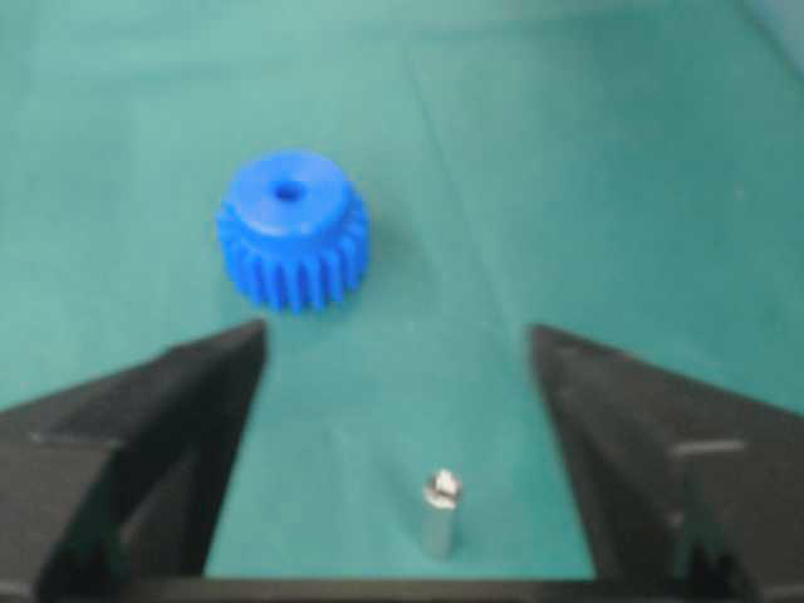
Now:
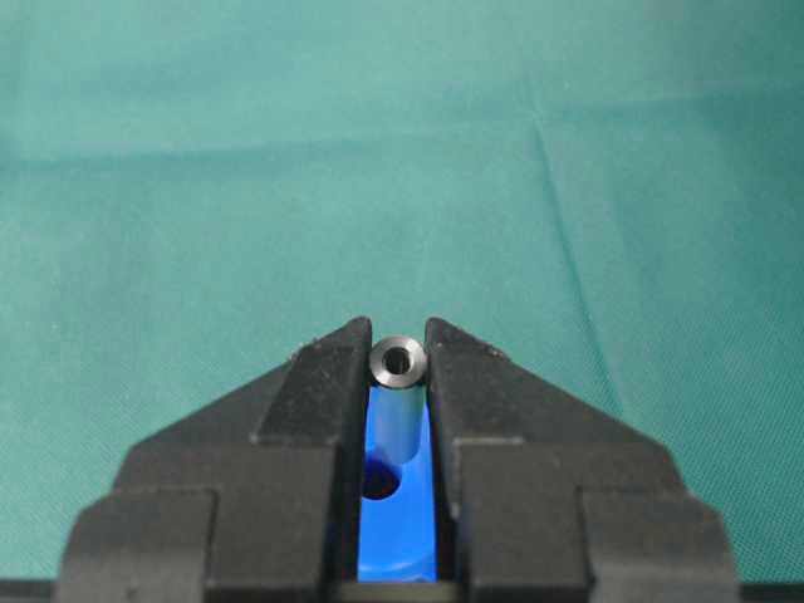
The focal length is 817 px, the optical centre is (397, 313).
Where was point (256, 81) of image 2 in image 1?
[205, 22]
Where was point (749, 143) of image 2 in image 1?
[550, 44]
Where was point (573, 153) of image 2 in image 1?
[429, 54]
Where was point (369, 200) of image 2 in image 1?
[287, 87]
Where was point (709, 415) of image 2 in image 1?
[518, 191]
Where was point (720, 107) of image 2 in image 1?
[531, 24]
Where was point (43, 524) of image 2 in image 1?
[69, 271]
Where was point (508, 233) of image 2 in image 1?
[383, 100]
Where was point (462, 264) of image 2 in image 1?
[352, 119]
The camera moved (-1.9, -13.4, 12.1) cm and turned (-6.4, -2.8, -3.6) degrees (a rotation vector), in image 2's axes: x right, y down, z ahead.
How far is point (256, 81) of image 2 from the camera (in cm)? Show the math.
Match in image 1: (205, 22)
Lens distortion: small
With the camera's turn undone = (205, 22) rotated by (6.4, 2.8, 3.6) degrees = (261, -93)
Parallax in y = -93 − 81 = -174 px
Pixels from centre = -93 − 313 = -406 px
Depth = (focal length × move down − pixels from centre × move ahead) / parallax = (817 × (-13.4) − (-406) × 12.1) / (-174) = (-10947.8 − (-4912.6)) / (-174) = -6035.2 / (-174) = 34.7 cm
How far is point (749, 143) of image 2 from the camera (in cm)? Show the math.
Match in image 1: (550, 44)
Lens distortion: small
With the camera's turn undone = (550, 44) rotated by (6.4, 2.8, 3.6) degrees = (620, -53)
Parallax in y = -53 − 143 = -196 px
Pixels from centre = -53 − 313 = -366 px
Depth = (focal length × move down − pixels from centre × move ahead) / parallax = (817 × (-13.4) − (-366) × 12.1) / (-196) = (-10947.8 − (-4428.6)) / (-196) = -6519.2 / (-196) = 33.3 cm
